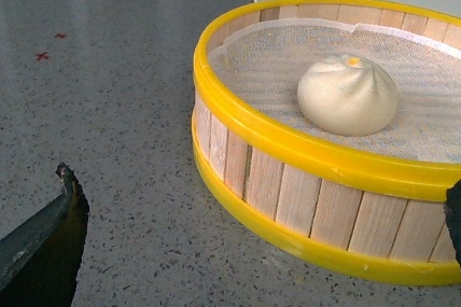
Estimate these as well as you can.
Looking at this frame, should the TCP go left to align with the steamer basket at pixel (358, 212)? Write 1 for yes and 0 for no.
0
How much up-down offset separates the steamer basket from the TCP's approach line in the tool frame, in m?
0.061 down
